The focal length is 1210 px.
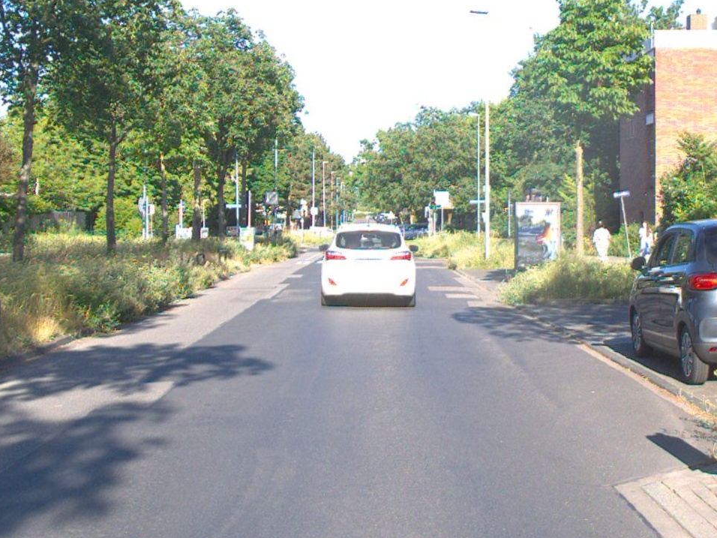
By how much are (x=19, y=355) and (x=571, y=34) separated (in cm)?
1447

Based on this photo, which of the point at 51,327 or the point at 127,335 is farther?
the point at 127,335

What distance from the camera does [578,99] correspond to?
24.1 meters

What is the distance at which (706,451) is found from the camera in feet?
27.7

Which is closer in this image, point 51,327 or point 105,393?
point 105,393

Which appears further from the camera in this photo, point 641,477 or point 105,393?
point 105,393

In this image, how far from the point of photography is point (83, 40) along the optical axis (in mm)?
22706

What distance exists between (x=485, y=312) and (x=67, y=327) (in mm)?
7619

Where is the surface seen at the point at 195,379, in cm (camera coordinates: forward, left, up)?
(1218, 163, -105)

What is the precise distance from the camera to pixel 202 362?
1359cm

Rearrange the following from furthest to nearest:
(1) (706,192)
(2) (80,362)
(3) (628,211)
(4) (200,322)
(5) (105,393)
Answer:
(3) (628,211), (1) (706,192), (4) (200,322), (2) (80,362), (5) (105,393)

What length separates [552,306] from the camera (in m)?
22.9

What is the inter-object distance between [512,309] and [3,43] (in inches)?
486

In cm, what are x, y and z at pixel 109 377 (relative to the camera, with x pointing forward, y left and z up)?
(1250, 255, -106)

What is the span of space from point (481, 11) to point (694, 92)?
2149 cm

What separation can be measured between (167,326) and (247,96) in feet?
97.8

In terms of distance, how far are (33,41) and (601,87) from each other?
36.0 feet

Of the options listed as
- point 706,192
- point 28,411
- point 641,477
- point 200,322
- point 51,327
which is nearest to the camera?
point 641,477

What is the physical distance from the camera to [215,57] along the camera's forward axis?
1974 inches

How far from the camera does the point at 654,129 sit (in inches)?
2283

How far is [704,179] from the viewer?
38203 mm

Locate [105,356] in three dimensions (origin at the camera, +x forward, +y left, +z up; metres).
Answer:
(14.71, 3.05, -1.01)

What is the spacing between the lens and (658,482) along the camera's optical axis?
24.3 ft
